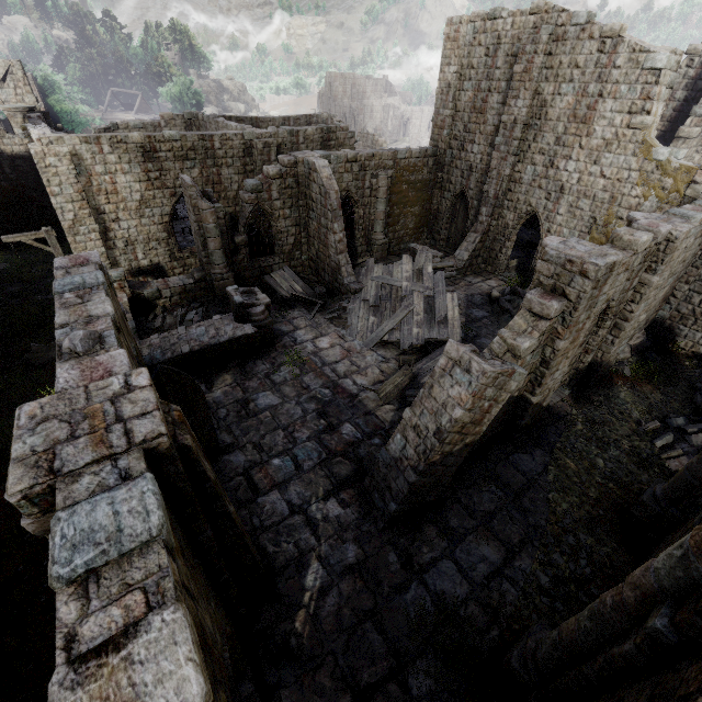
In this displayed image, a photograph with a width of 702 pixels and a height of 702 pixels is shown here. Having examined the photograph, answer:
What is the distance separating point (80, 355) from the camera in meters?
4.62

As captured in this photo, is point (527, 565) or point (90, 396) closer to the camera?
point (90, 396)

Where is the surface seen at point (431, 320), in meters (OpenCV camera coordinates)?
(3.51, -1.31, 15.27)

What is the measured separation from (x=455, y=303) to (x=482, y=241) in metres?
7.67

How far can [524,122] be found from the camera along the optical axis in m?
17.2

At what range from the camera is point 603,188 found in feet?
51.5

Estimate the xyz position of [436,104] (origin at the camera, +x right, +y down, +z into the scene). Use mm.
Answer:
(5094, -14755, 21031)

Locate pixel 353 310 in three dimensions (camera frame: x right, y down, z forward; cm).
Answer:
(13, -189, 1653)

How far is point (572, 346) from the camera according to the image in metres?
9.50

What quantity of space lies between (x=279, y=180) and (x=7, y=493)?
17.1 metres

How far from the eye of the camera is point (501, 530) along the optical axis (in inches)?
354

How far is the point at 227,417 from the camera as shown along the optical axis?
38.3 feet

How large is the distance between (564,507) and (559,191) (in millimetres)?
14964

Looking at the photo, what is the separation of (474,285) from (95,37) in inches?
4016

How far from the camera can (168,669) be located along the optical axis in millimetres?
2129

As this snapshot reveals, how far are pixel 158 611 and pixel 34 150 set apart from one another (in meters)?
19.5

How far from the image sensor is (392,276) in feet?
57.4

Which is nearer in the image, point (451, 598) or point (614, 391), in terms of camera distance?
point (451, 598)

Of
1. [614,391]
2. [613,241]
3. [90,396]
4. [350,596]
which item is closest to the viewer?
[90,396]

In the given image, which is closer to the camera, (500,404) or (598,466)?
(500,404)

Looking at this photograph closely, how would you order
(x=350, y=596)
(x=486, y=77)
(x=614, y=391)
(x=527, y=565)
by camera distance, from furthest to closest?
(x=486, y=77), (x=614, y=391), (x=527, y=565), (x=350, y=596)

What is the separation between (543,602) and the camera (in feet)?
25.3

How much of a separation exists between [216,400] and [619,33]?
2088cm
